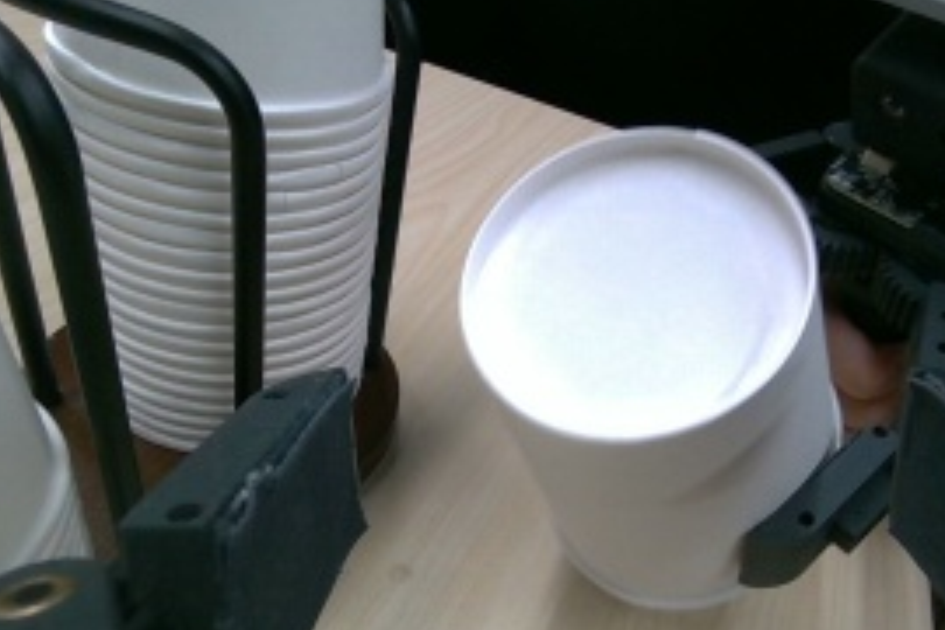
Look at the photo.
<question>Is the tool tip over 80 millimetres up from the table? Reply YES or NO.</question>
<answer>YES.</answer>
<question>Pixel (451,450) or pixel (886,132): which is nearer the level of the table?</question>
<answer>Pixel (451,450).</answer>
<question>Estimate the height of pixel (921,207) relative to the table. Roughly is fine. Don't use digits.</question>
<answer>One hundred thirteen millimetres.</answer>
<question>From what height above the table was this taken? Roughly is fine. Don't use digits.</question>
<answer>One hundred seventy-six millimetres.</answer>
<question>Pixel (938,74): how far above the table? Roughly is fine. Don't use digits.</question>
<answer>One hundred forty-four millimetres.</answer>
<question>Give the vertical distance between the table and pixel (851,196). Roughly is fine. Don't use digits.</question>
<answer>One hundred ten millimetres.</answer>
